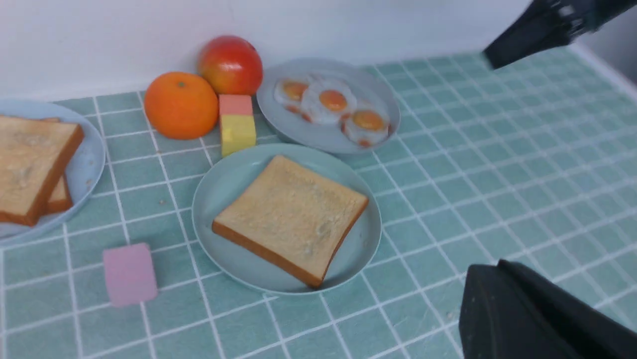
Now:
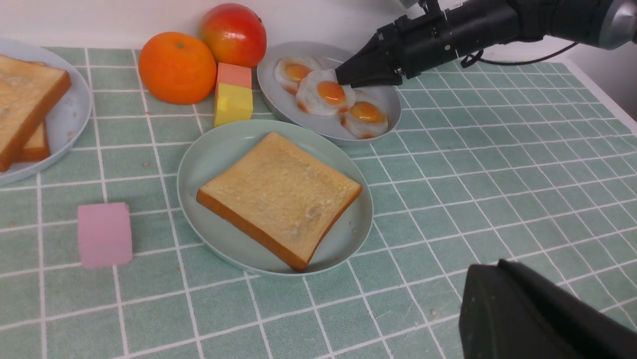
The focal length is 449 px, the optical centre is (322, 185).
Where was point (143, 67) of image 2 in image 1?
[149, 109]
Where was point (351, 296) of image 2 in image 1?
[367, 308]
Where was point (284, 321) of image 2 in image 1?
[305, 338]
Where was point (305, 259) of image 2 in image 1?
[320, 276]
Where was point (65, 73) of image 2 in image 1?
[78, 126]
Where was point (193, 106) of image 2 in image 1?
[200, 139]
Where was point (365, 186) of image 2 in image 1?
[371, 196]
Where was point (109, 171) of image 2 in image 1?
[128, 213]
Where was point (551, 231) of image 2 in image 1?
[561, 218]
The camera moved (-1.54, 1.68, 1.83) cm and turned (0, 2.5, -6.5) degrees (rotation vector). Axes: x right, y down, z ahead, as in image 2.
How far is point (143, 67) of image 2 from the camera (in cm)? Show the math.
Match in image 1: (149, 109)
Lens distortion: small
With the camera's turn undone = (149, 109) rotated by (0, -2.5, 6.5) degrees = (136, 87)
Parallax in y = 87 − 67 = 20 px
Pixels from centre = 87 − 185 = -98 px
Depth = (focal length × move down − pixels from centre × move ahead) ÷ parallax = (449 × 1.68 − (-98) × 1.83) ÷ 20 = (754.32 − (-179.34)) ÷ 20 = 933.66 ÷ 20 = 46.7 cm
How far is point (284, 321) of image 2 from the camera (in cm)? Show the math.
Match in image 1: (305, 338)
Lens distortion: small
With the camera's turn undone = (305, 338) rotated by (0, -2.5, 6.5) degrees = (268, 334)
Parallax in x = 268 − 284 = -16 px
Pixels from centre = 268 − 322 = -54 px
Depth = (focal length × move right − pixels from centre × move ahead) ÷ parallax = (449 × (-1.54) − (-54) × 1.83) ÷ (-16) = (-691.46 − (-98.82)) ÷ (-16) = -592.64 ÷ (-16) = 37.0 cm
